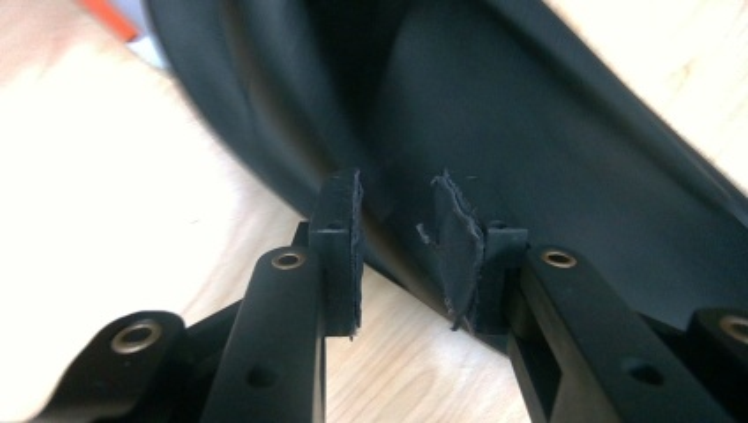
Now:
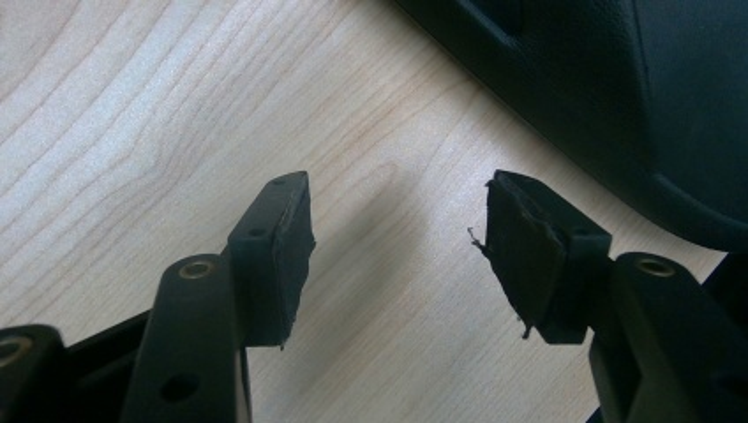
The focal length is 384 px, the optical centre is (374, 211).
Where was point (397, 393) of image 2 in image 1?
out of view
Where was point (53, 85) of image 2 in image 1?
hidden
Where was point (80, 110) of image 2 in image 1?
hidden
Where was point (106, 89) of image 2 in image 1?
hidden
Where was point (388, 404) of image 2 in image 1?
out of view
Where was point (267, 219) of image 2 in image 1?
on the gripper
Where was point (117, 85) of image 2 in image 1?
hidden
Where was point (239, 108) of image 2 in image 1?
hidden
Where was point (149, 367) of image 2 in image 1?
on the gripper
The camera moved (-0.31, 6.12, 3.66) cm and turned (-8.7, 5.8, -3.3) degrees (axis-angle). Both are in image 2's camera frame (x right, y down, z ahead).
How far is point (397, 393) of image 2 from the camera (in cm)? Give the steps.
Same point in image 1: out of view, so can't triangulate
Depth by eye ≈ 14.3 cm
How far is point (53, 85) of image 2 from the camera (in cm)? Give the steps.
Same point in image 1: hidden, so can't triangulate
Depth by eye ≈ 12.3 cm
